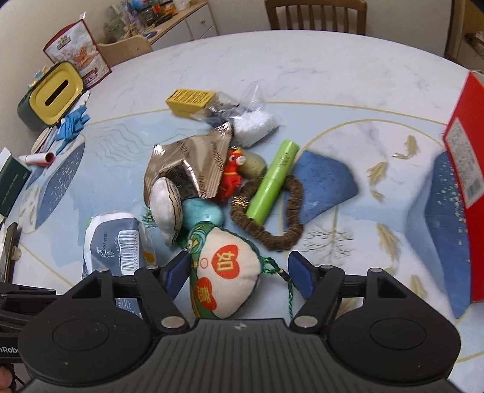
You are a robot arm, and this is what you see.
With the camera turning rightward, would whatever is at the centre of the current view leave the shot earlier or later than the white tooth-shaped plush?
later
With y pointing up, when moving the mouse from the green tube to the teal cartoon pouch, is the vertical offset negative or positive?
negative
Suppose the wrist-camera picture is spun 180 degrees. Of the white tooth-shaped plush or the teal cartoon pouch, which ends up closer to the image's bottom?
the white tooth-shaped plush
Does reaching the teal cartoon pouch with the camera take a longer move than reaching the green tube?
no
To slide the white tooth-shaped plush away from the centre of the photo, which side of it should you push on, right or left?
right
